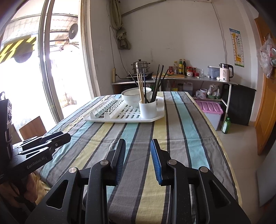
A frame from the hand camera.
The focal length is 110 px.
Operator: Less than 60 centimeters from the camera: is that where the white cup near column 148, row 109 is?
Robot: yes
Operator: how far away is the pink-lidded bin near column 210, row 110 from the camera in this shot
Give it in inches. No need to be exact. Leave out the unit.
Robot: 46
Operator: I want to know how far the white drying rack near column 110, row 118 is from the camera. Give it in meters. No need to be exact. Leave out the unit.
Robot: 0.44
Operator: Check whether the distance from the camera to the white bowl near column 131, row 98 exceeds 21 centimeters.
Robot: yes
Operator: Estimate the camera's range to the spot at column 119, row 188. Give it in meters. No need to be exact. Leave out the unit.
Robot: 0.18
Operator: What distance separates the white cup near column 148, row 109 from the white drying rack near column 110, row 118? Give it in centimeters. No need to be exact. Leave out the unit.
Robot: 17
